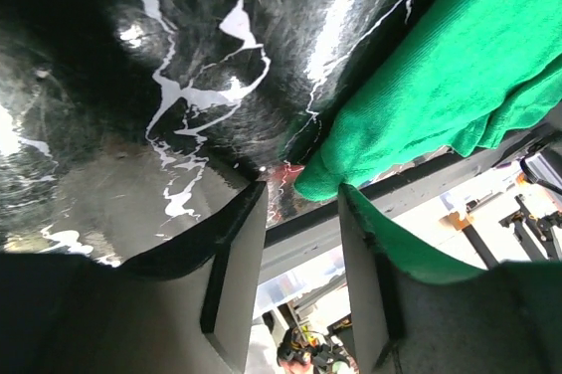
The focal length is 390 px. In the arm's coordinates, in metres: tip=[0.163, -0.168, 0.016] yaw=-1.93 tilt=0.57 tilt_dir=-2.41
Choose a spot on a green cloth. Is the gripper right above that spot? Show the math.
Green cloth: at (527, 20)
Spot straight below the gripper: (295, 181)
Gap right in the picture ≈ 0.082 m
Gap up in the picture ≈ 0.050 m
Picture right, in the arm's axes = (cos(yaw), sin(yaw)) = (cos(-1.93), sin(-1.93)) = (-0.352, -0.936)
Picture up, in the arm's axes = (-sin(yaw), cos(yaw)) = (0.936, -0.352)
Move = gap right * picture right + gap up * picture up = 0.082 * (-0.352, -0.936) + 0.050 * (0.936, -0.352) = (0.018, -0.094) m
Goal = tip + move = (0.163, -0.168) + (0.018, -0.094) = (0.181, -0.262) m
Distance to move = sqrt(0.018^2 + (-0.094)^2) = 0.096 m
Lined up (within 0.02 m)? 0.096 >= 0.02, so no
